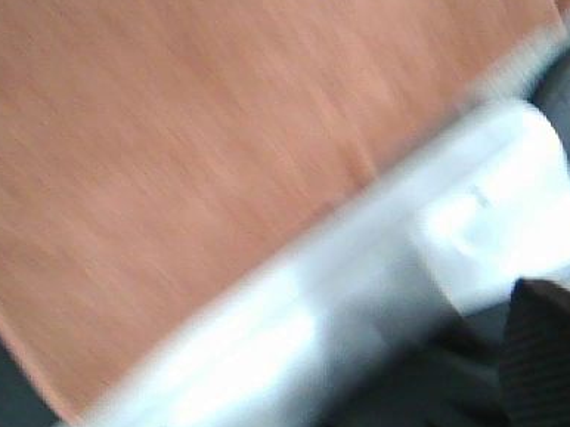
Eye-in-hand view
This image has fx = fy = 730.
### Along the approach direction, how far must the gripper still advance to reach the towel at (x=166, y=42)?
Around 13.4 cm.

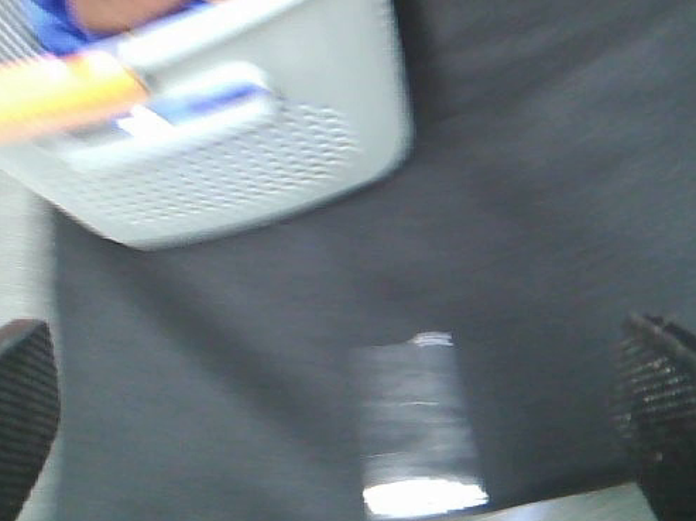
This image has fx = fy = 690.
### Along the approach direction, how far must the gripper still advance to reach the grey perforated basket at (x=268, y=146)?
Around 26.1 cm.

